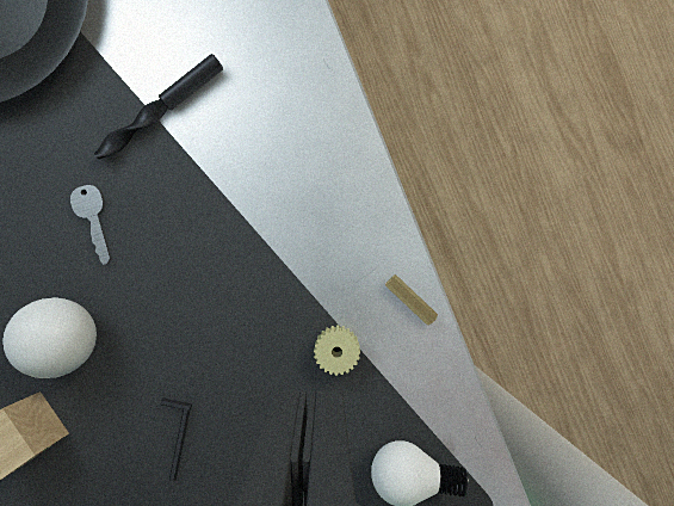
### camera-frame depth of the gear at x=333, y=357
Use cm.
approximately 27.7 cm

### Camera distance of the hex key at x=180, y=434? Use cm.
approximately 28.9 cm

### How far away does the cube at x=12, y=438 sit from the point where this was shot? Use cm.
approximately 26.1 cm

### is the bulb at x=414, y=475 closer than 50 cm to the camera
yep

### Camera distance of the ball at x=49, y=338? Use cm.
approximately 25.1 cm

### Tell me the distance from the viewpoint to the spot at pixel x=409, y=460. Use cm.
approximately 26.2 cm

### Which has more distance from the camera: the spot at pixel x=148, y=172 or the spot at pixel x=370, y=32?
the spot at pixel x=370, y=32

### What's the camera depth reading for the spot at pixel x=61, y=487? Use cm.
approximately 29.4 cm

